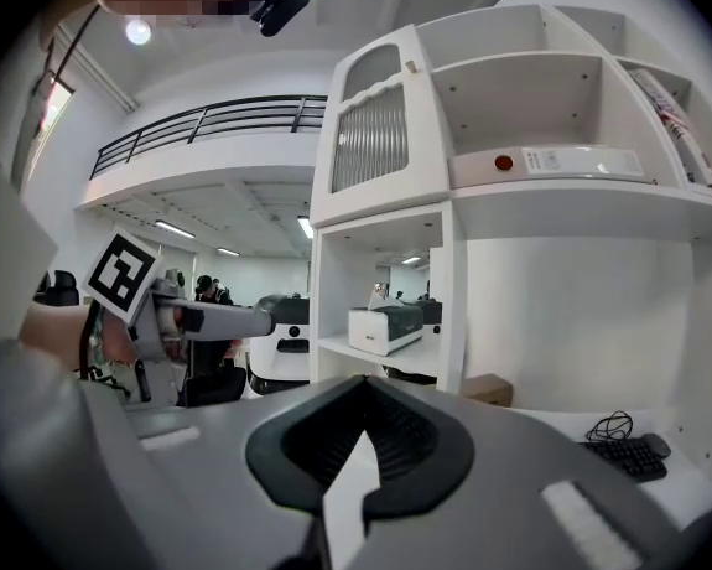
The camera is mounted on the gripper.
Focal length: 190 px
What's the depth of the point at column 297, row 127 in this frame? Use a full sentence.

The estimated depth of the point at column 297, row 127 from the camera is 1.86m.

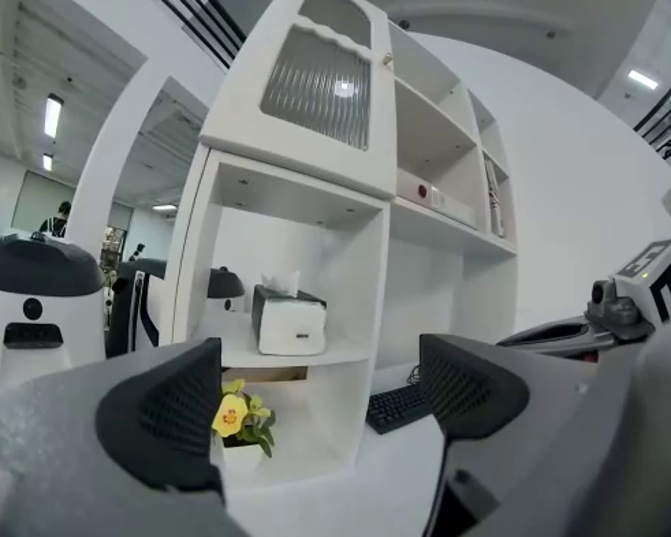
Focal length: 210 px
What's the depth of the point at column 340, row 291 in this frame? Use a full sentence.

The estimated depth of the point at column 340, row 291 from the camera is 0.41m.

